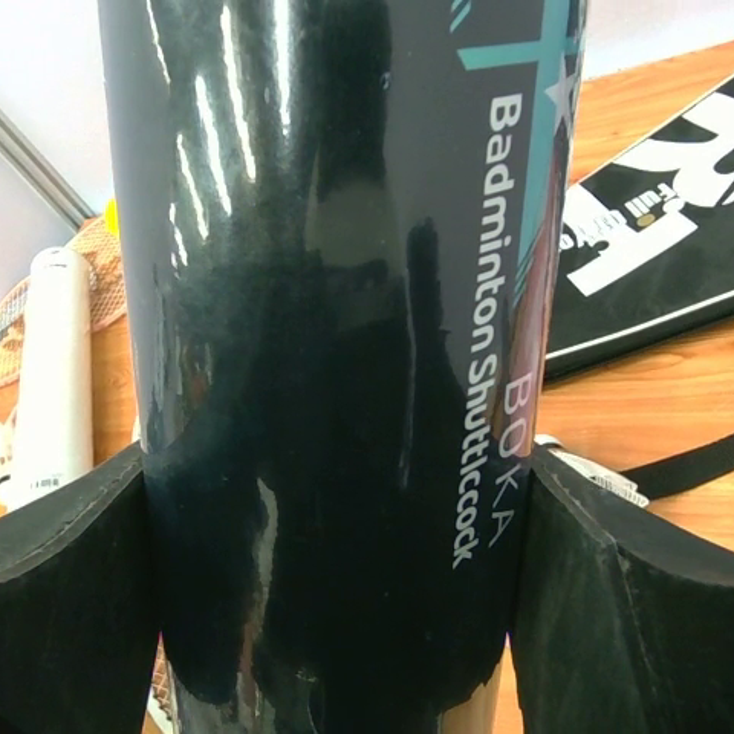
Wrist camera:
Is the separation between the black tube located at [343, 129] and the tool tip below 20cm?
yes
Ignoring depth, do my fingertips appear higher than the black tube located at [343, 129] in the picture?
no
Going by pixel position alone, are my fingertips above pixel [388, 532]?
yes
